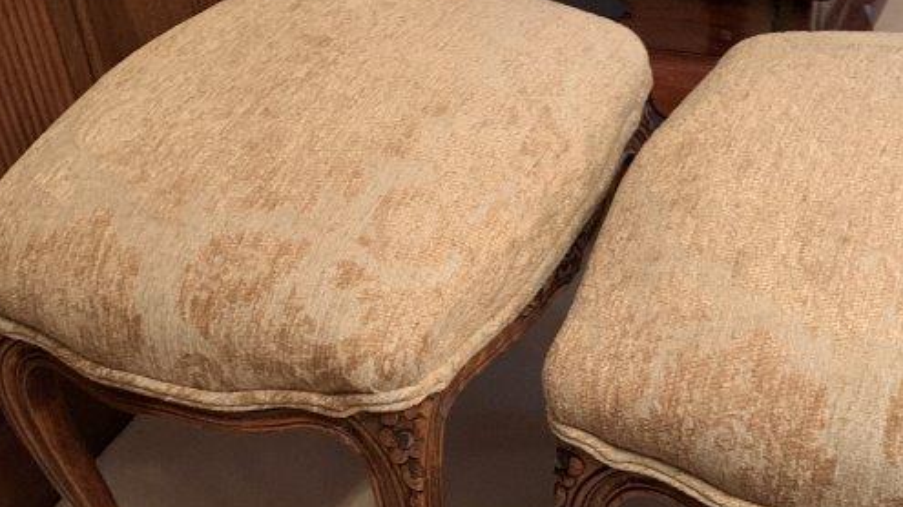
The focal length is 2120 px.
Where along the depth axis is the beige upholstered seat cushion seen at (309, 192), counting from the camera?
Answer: Roughly 5.4 feet.
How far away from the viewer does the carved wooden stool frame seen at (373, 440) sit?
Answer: Roughly 5.4 feet.
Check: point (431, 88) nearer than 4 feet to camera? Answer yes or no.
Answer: No.
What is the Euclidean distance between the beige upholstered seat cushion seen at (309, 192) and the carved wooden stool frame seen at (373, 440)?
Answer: Roughly 0.7 feet.
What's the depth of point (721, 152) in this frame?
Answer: Roughly 5.6 feet.
